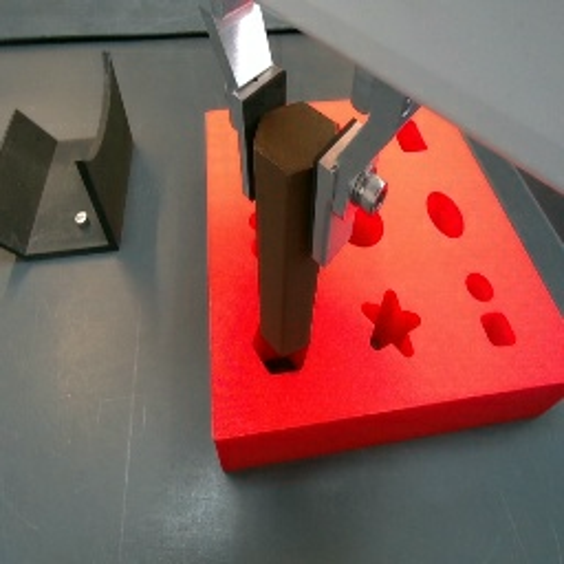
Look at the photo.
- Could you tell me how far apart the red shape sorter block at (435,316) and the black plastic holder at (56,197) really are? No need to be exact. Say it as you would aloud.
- Thirteen inches
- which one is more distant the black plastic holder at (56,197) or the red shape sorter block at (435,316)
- The black plastic holder
